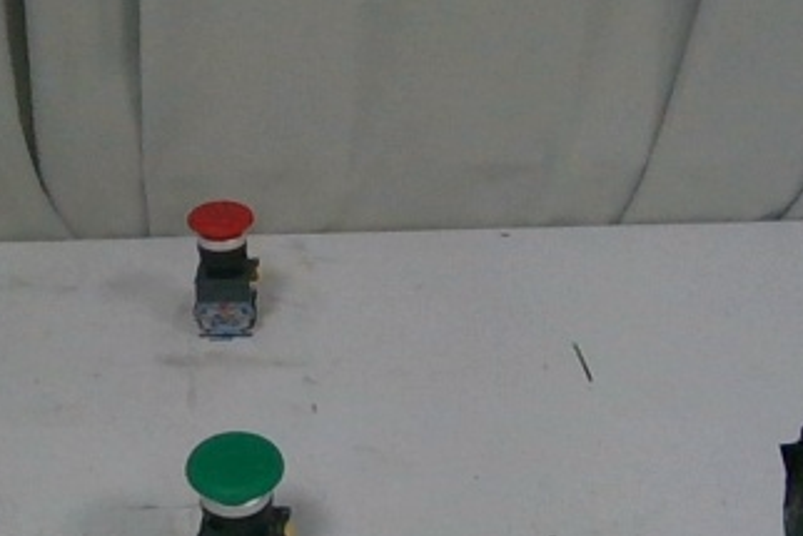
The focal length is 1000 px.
Input: To stretch a string straight from the camera to one object, which needs the longer string, the green button at [238, 467] or the red-capped button at [215, 223]?
Output: The red-capped button.
Input: Viewing this photo on a small screen that starts at the top and scrolls down, which of the red-capped button at [215, 223] or the green button at [238, 467] comes into view first?
Output: The red-capped button.
